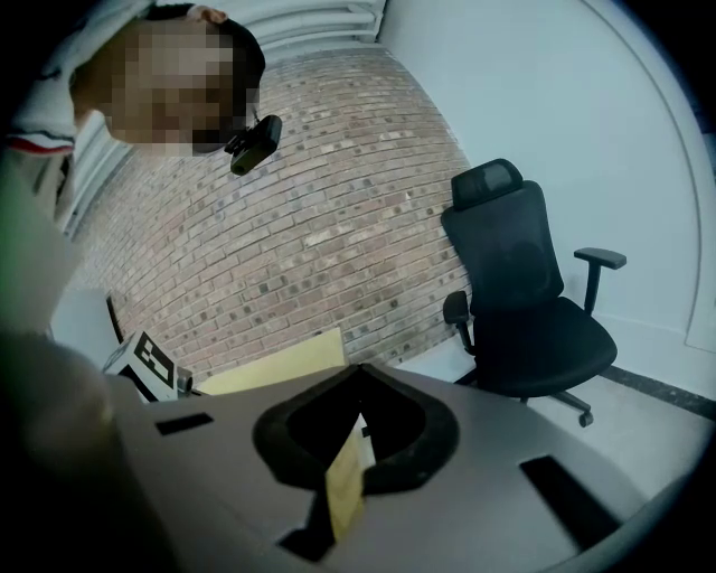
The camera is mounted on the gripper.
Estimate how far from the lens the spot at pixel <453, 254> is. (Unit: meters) 0.824
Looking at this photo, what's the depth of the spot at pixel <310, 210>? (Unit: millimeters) 708
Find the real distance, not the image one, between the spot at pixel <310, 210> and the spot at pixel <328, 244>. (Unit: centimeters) 17.5
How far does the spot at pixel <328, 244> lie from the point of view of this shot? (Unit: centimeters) 73.2
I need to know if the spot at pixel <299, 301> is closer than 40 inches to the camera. Yes
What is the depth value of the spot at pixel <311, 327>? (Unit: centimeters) 74.6
